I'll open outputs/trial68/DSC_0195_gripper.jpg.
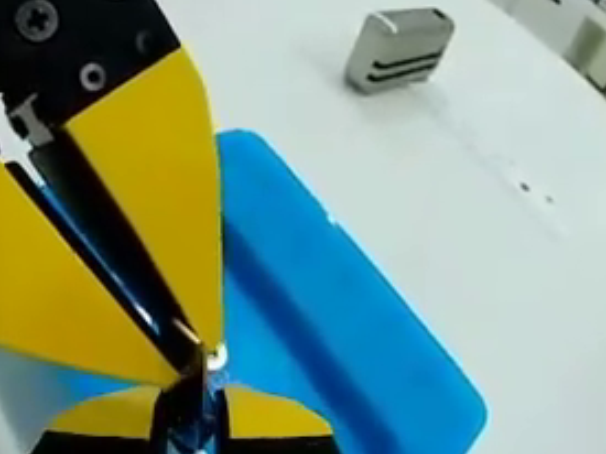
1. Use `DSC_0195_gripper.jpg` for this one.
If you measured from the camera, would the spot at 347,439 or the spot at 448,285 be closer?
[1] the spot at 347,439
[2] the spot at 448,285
1
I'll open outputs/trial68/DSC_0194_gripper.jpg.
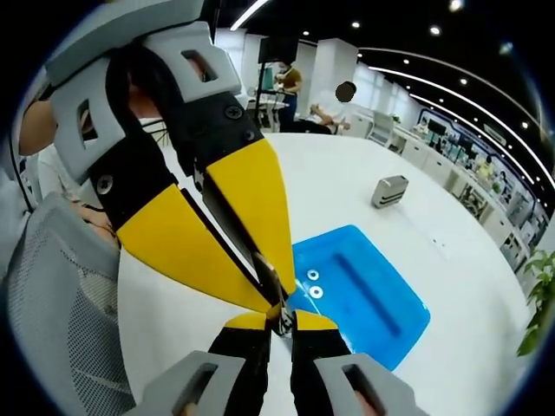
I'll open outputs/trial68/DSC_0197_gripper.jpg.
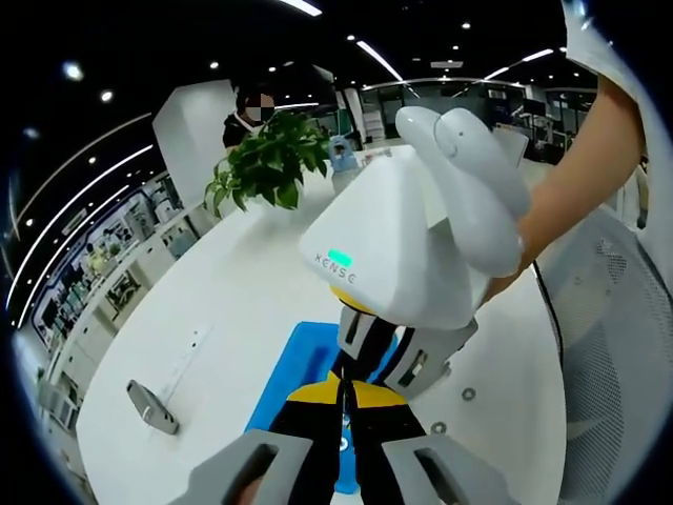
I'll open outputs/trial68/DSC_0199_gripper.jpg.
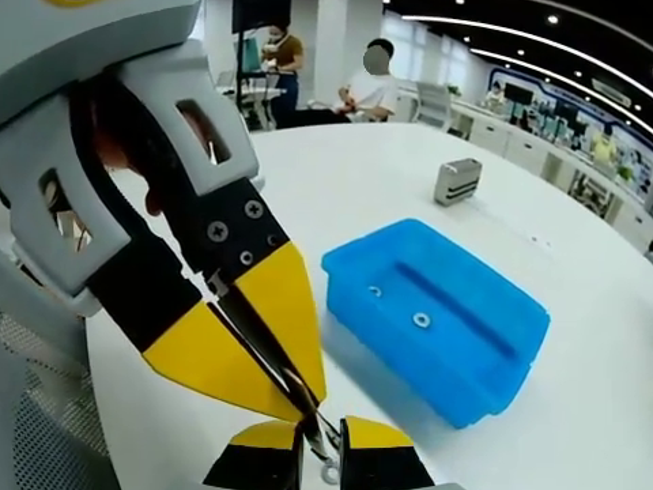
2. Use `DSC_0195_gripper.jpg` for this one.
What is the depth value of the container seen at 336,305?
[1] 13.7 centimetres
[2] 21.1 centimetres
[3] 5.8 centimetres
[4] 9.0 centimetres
2
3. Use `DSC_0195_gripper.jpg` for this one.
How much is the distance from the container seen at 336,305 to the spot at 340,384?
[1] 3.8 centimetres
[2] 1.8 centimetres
1
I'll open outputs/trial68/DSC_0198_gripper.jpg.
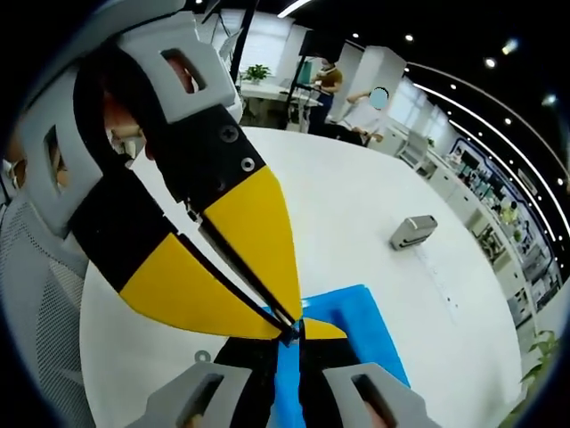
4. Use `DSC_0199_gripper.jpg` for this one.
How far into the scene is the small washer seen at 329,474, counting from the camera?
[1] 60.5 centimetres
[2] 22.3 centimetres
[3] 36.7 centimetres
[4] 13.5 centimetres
4
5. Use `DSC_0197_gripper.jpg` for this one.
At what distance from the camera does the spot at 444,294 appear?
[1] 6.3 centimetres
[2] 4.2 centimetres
1
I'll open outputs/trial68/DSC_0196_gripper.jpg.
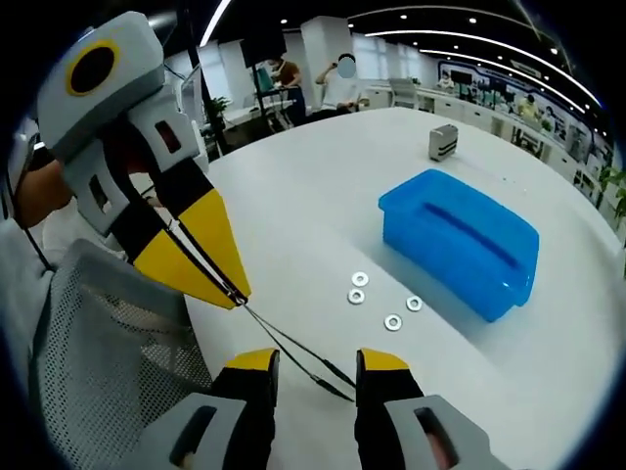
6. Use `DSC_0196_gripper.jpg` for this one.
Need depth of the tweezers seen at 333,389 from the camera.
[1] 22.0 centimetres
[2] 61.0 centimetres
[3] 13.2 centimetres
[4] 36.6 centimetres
3
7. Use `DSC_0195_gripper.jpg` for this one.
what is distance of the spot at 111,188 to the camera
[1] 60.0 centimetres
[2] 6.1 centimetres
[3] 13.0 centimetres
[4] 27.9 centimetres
2
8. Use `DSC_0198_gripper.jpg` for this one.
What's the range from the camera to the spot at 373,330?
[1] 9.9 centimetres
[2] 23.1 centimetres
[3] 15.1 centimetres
3
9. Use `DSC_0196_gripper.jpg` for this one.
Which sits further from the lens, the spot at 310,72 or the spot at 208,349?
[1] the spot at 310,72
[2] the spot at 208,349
1
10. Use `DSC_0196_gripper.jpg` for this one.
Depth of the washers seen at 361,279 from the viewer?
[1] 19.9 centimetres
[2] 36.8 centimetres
1
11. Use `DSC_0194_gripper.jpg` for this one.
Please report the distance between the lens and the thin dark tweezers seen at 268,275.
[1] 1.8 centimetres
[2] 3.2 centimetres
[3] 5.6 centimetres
3
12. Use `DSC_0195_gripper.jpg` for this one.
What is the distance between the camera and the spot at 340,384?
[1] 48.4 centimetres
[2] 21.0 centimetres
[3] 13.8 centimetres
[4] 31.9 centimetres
2
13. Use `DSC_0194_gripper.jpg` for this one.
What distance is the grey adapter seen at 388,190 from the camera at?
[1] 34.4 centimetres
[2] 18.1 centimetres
1
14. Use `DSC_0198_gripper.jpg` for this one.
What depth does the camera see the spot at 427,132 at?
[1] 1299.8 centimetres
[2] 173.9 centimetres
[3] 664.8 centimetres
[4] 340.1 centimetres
4
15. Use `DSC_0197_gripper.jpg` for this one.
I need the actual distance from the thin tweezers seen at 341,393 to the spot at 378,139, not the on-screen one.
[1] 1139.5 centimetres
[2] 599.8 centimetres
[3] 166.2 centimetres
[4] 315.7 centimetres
2
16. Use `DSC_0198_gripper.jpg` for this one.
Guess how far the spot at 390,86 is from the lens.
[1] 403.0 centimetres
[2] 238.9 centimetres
2
